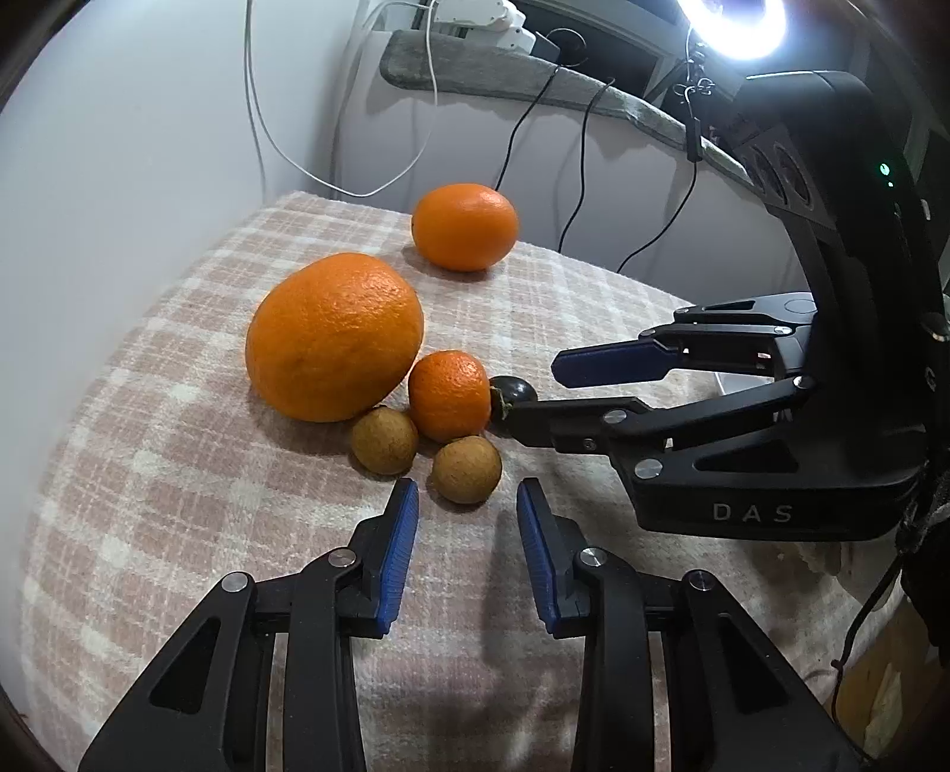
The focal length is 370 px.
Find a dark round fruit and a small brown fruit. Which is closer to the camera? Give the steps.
Dark round fruit: at (509, 389), depth ≈ 16.0 cm
Small brown fruit: at (466, 467), depth ≈ 12.4 cm
Depths: 12.4 < 16.0
Closer: small brown fruit
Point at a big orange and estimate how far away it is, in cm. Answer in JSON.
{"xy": [334, 336], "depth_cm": 10.6}
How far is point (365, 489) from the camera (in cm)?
12.9
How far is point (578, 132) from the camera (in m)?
0.36
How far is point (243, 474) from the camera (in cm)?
11.6
